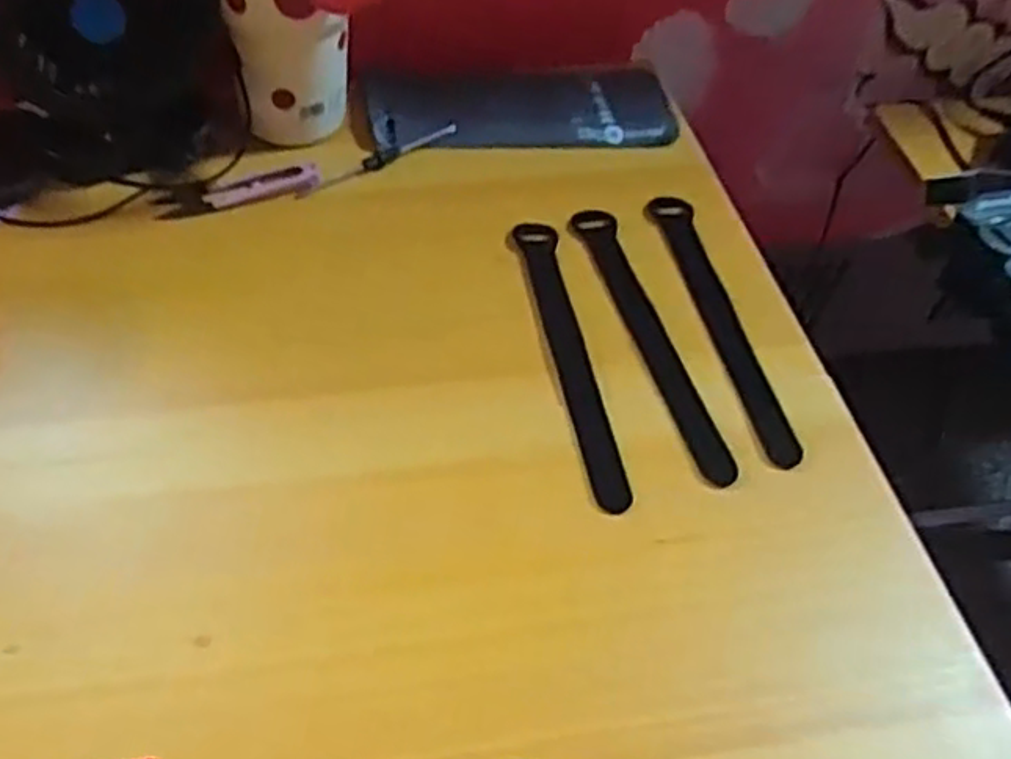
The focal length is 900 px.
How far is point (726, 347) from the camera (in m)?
0.493
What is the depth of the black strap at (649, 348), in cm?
48.9
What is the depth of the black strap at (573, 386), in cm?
48.0
